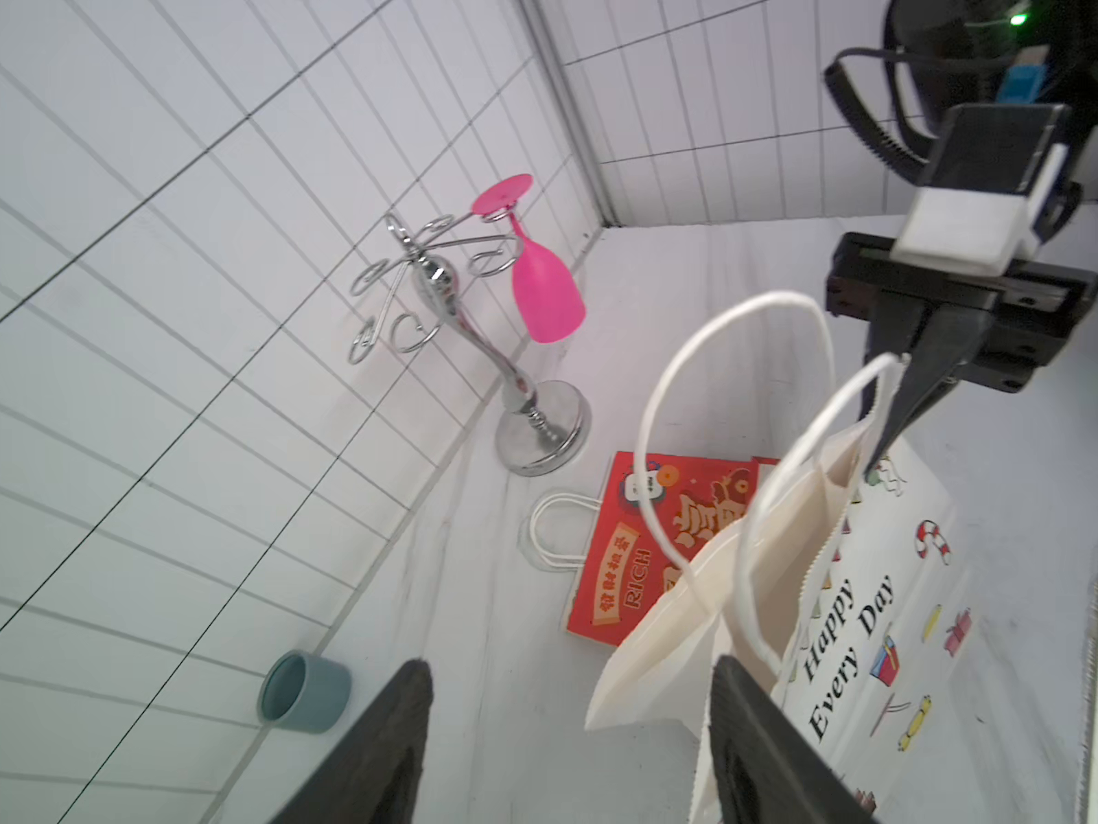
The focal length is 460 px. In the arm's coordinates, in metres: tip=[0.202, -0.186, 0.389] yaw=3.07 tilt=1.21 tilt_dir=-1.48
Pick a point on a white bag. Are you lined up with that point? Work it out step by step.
White bag: at (800, 613)
Spot straight below the gripper: (756, 791)
Offset right in the picture ≈ 0.055 m
Offset up in the picture ≈ 0.043 m
Picture right, in the arm's axes = (cos(yaw), sin(yaw)) = (cos(3.07), sin(3.07)) = (-0.997, 0.072)
Picture up, in the arm's axes = (-sin(yaw), cos(yaw)) = (-0.072, -0.997)
Move = offset right * picture right + offset up * picture up = 0.055 * (-0.997, 0.072) + 0.043 * (-0.072, -0.997) = (-0.058, -0.039) m
Goal = tip + move = (0.202, -0.186) + (-0.058, -0.039) = (0.144, -0.225) m
Distance to move = sqrt((-0.058)^2 + (-0.039)^2) = 0.070 m
Lined up (within 0.02 m)? 0.070 >= 0.02, so no
